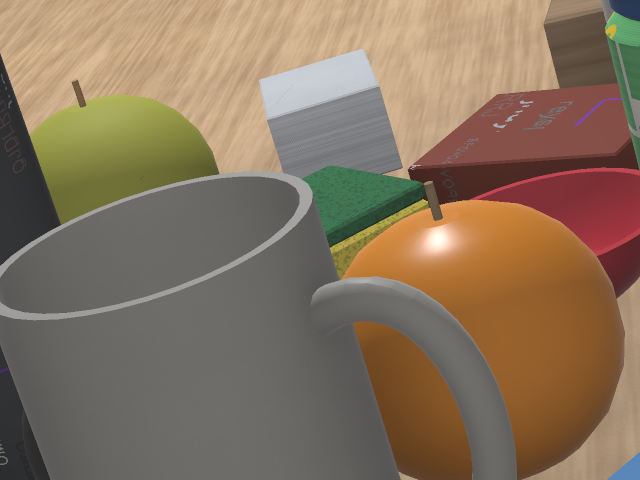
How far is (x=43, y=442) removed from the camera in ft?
1.457

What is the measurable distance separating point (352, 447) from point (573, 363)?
7.7 centimetres

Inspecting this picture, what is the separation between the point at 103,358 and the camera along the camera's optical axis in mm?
418

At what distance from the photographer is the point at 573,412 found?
0.499 meters

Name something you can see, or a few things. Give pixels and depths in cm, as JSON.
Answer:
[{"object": "block", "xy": [330, 117], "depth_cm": 79.0}]

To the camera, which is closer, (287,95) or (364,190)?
(364,190)

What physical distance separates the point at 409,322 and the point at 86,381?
0.229ft

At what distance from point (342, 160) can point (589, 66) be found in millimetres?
107

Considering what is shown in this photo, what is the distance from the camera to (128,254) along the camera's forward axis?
0.486 meters

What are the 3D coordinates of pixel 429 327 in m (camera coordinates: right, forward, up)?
(0.023, 0.421, -0.019)

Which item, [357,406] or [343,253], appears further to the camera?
[343,253]

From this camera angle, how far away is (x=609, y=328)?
50.6cm

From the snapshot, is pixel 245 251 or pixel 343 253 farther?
pixel 343 253

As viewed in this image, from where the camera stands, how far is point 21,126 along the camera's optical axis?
1.940 ft

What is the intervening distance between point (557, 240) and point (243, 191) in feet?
0.283

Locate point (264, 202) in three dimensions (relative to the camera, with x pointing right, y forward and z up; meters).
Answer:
(-0.013, 0.473, 0.009)

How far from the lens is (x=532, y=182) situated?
2.160 ft

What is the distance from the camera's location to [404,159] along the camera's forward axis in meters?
0.809
